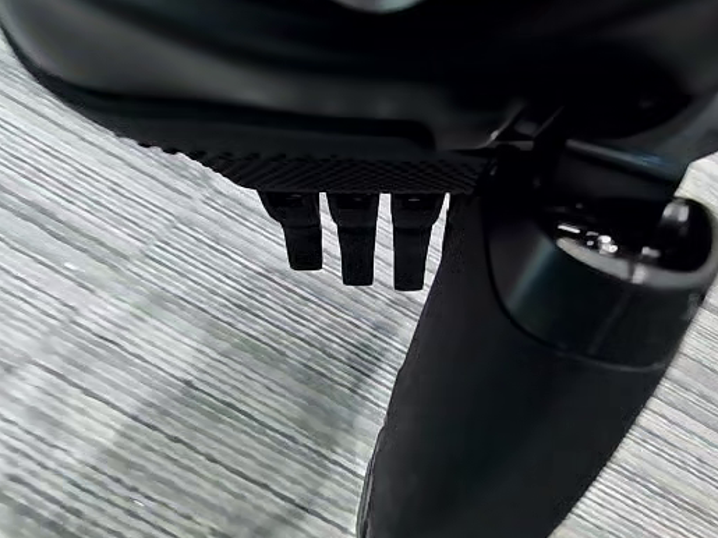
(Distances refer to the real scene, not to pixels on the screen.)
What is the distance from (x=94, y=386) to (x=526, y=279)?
0.194 metres

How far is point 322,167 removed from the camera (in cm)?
7.9

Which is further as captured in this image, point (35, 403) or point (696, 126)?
point (35, 403)

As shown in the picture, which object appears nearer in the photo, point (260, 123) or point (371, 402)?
point (260, 123)

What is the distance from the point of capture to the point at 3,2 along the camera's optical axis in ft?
0.168

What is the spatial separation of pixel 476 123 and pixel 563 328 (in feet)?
0.108

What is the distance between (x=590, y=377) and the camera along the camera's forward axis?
0.206 feet

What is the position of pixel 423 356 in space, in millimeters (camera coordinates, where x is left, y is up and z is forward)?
(-13, -17, 84)

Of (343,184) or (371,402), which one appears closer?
(343,184)

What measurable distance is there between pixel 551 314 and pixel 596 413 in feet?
0.066

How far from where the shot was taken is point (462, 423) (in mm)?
76

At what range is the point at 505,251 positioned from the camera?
0.065 m

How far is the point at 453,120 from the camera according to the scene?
6.0 cm

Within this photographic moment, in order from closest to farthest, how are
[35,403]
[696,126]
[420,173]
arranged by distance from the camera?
[696,126] < [420,173] < [35,403]

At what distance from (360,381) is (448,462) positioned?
13.6 centimetres

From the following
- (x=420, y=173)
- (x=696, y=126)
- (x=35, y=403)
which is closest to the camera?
(x=696, y=126)

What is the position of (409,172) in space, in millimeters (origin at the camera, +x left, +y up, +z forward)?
(-9, 18, 78)

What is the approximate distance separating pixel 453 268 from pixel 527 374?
2.2 centimetres

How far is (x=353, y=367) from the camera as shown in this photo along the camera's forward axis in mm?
217

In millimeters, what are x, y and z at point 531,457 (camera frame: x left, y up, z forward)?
(-31, -33, 73)

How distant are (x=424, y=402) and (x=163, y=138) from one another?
0.214 ft

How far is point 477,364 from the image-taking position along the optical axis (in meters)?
0.071

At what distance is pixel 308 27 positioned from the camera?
0.159 feet
